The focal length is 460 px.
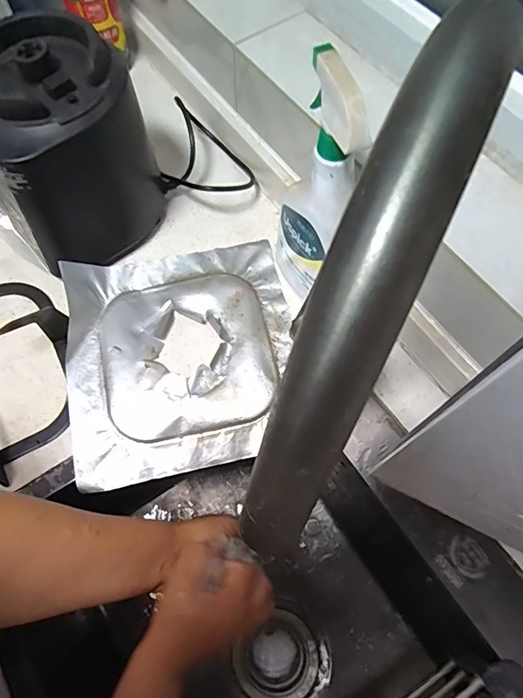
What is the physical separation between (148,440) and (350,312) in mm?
419

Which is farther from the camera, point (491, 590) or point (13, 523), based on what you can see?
point (491, 590)

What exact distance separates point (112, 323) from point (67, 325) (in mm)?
49

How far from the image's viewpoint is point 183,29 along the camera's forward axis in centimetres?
68.4

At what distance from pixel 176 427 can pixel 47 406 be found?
5.86 inches

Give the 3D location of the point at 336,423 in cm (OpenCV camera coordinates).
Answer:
(1.8, 1.9, 11.4)

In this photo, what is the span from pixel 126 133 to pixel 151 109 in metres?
0.253

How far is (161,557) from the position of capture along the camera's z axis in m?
0.406

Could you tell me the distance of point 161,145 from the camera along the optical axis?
2.057 feet

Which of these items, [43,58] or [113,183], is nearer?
[43,58]

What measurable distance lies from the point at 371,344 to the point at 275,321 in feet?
1.434

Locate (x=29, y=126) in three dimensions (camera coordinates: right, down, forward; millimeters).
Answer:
(-212, -201, 408)

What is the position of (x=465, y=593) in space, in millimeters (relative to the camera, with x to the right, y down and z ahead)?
(187, 228, 435)

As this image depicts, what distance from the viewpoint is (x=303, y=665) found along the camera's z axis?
0.587m

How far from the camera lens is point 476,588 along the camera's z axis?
438 mm

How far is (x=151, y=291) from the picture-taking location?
1.818 ft

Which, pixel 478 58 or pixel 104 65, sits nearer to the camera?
pixel 478 58

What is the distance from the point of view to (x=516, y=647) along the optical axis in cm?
41.9

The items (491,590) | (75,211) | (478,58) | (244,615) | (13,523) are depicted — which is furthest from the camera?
(75,211)

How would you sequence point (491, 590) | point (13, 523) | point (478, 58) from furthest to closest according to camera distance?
point (491, 590) > point (13, 523) > point (478, 58)

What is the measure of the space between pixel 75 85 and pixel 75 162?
6.7cm

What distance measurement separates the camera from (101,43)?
0.428 meters

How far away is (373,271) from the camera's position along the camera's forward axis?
101 millimetres
